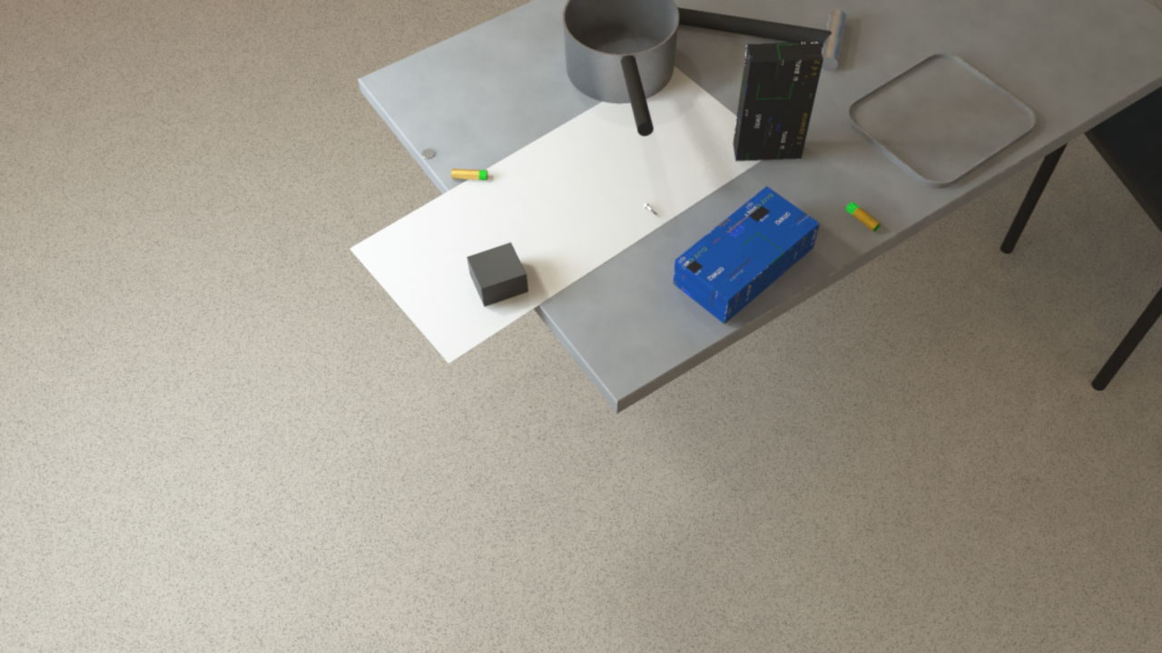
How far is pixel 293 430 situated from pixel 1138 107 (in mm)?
1787

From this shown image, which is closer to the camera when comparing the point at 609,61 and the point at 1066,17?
the point at 609,61

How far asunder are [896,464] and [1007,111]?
0.828m

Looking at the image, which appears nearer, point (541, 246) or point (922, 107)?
point (541, 246)

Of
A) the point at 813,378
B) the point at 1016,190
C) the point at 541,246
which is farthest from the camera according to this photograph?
the point at 1016,190

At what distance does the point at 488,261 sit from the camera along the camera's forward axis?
4.521ft

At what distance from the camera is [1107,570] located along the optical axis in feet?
6.598

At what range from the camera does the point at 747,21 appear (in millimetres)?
1650

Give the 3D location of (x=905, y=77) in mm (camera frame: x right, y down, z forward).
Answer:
(488, -374, 1606)

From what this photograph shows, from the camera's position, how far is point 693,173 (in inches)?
59.42

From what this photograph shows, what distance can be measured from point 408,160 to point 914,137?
4.667ft

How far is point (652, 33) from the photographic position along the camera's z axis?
166.0 cm

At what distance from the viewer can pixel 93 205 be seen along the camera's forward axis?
256.5 cm

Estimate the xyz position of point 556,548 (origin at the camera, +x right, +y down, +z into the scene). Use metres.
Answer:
(-0.046, 0.427, 2.055)

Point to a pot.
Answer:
[621,36]

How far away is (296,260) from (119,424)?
0.525 metres

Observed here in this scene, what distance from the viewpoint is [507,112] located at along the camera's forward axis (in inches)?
62.42

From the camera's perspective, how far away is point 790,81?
1.397m

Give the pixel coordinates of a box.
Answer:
(776, 100)
